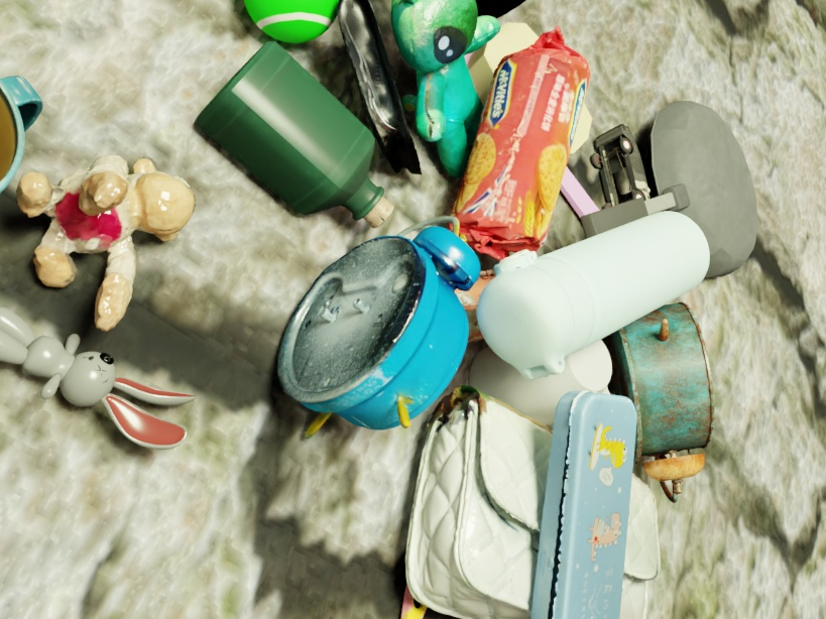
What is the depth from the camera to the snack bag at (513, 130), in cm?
69.5
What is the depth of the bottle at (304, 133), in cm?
60.3
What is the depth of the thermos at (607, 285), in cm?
62.6
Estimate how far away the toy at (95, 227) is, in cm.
50.8
